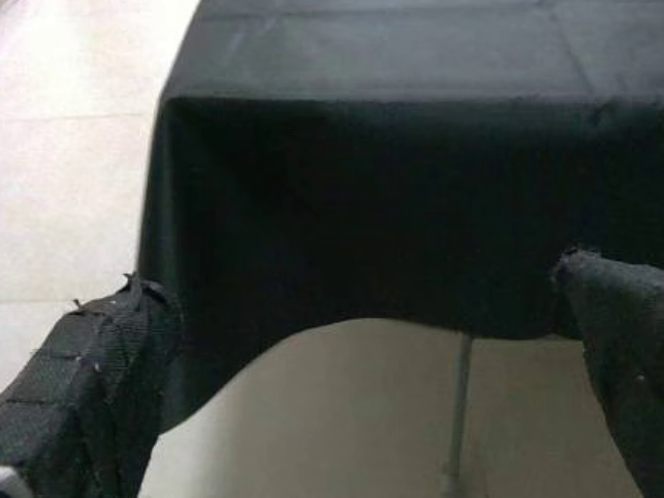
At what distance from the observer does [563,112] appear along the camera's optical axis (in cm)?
19.7

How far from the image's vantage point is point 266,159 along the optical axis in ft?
0.692

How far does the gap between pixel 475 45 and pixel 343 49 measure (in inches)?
1.89

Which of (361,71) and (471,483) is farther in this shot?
(471,483)

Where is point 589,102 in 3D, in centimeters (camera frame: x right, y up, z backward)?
(8.3, 4.7, -19.8)

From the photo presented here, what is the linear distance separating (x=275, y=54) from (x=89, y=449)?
0.180 metres

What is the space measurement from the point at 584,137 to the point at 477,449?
74.9 centimetres

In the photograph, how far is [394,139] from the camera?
20.2 centimetres

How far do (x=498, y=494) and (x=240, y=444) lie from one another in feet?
1.162

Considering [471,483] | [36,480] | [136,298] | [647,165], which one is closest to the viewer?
[36,480]

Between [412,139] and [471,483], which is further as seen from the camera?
[471,483]

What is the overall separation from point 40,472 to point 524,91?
18.4 centimetres

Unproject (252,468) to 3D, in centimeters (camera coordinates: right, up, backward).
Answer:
(-10.8, -29.8, -86.2)

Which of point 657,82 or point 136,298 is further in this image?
point 657,82

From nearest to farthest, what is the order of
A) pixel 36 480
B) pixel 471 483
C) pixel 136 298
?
pixel 36 480 → pixel 136 298 → pixel 471 483

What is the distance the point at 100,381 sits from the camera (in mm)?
73

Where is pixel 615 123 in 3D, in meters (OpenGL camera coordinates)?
(0.090, 0.040, -0.196)

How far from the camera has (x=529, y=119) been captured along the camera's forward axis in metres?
0.197

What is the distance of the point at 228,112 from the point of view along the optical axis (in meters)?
0.207

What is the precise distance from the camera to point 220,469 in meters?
0.861

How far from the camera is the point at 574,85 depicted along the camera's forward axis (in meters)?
0.204

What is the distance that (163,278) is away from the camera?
222 millimetres

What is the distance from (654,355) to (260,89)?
0.160 metres
